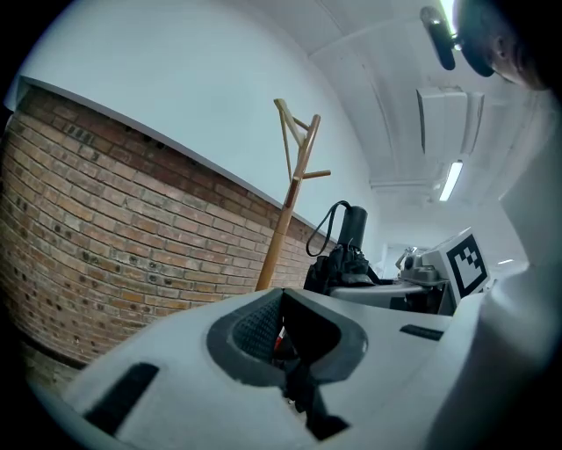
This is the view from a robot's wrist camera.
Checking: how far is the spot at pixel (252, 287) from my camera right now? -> About 830 millimeters from the camera.
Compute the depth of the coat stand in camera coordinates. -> Maybe 363 millimeters.
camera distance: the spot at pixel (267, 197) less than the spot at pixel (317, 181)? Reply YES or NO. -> YES
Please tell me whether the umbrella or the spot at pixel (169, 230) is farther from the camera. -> The spot at pixel (169, 230) is the more distant one.
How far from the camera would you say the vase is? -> I can't find the vase in this picture.
